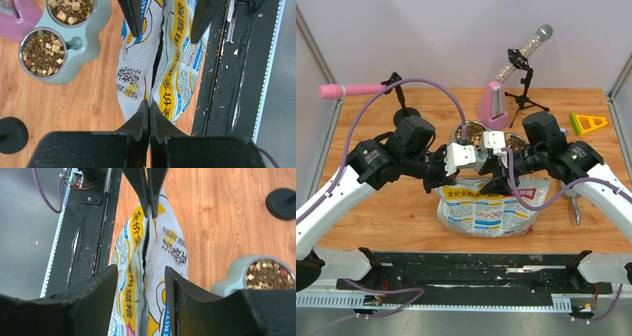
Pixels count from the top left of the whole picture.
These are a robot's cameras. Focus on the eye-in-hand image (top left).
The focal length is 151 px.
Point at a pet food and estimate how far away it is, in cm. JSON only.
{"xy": [42, 53], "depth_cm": 38.8}
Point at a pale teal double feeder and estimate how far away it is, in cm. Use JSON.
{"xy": [89, 41], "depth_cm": 37.9}
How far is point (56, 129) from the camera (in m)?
0.443
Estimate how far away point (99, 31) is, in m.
0.416
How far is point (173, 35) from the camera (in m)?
0.164
